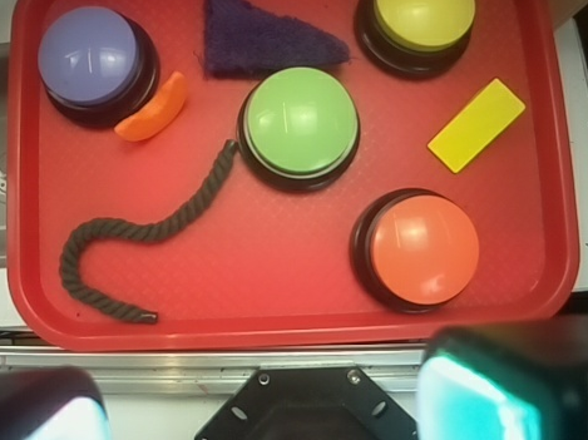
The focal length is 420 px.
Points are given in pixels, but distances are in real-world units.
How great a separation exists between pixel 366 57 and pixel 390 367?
23.2 centimetres

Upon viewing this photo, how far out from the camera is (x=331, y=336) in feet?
0.930

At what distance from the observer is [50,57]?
0.895 feet

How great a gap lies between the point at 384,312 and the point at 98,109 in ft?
0.809

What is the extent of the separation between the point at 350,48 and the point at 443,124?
3.60 inches

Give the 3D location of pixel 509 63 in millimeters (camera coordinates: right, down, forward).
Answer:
(171, -125, 333)

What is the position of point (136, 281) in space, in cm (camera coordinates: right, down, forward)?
(-11.3, 4.3, 28.7)

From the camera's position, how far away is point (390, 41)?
0.306m

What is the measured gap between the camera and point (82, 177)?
29.3cm

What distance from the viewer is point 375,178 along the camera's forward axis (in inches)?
12.28

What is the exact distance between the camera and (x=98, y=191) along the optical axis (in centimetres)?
29.3

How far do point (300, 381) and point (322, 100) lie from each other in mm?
186

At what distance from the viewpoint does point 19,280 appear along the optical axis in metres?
0.268

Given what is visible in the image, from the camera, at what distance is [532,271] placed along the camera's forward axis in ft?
1.027

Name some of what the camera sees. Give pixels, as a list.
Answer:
- darker cord [133,231]
